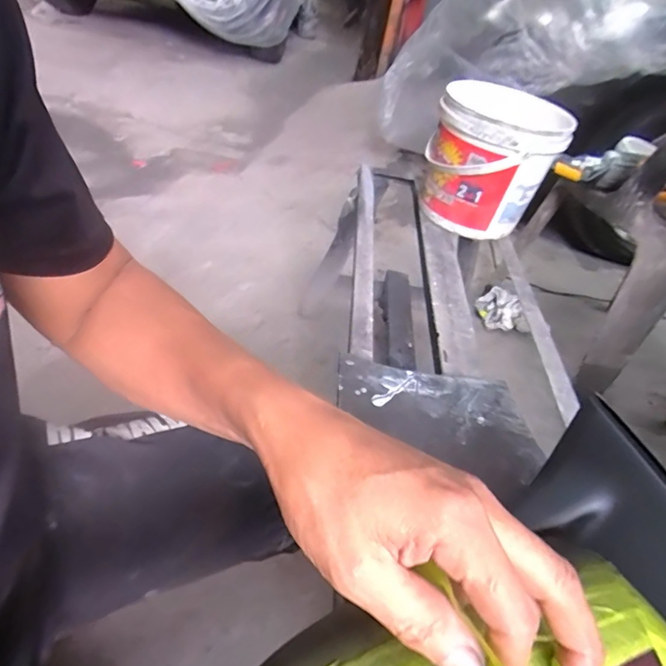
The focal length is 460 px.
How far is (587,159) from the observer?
87.9 cm

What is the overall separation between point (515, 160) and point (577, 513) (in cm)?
50.3

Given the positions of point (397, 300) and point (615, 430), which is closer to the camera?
point (615, 430)

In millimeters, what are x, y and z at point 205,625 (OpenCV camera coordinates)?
(-173, 396, 623)

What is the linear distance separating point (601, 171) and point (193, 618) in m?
1.033

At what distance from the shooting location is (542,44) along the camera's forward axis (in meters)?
1.328

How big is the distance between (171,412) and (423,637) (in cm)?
19.6

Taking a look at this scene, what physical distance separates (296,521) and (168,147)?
2195 millimetres

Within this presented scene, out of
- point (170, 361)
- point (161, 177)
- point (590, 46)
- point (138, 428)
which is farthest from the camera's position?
point (161, 177)

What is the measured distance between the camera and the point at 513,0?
145.2cm

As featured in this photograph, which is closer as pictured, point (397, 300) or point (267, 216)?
point (397, 300)

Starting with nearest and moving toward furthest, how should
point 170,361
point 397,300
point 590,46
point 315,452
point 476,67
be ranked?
1. point 315,452
2. point 170,361
3. point 397,300
4. point 590,46
5. point 476,67

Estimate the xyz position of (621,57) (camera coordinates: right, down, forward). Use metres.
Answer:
(0.712, -0.680, 1.138)

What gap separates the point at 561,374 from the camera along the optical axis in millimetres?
540

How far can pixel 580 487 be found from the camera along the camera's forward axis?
31.1 cm

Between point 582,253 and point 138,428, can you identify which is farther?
point 582,253

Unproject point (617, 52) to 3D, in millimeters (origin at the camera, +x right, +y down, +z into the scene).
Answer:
(712, -702, 1155)

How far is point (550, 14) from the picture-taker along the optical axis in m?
1.299

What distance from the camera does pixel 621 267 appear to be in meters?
1.516

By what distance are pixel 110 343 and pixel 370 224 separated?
49.6 cm

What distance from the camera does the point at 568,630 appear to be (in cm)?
19.1

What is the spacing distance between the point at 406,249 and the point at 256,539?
1100mm

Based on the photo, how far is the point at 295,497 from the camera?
20.3 centimetres
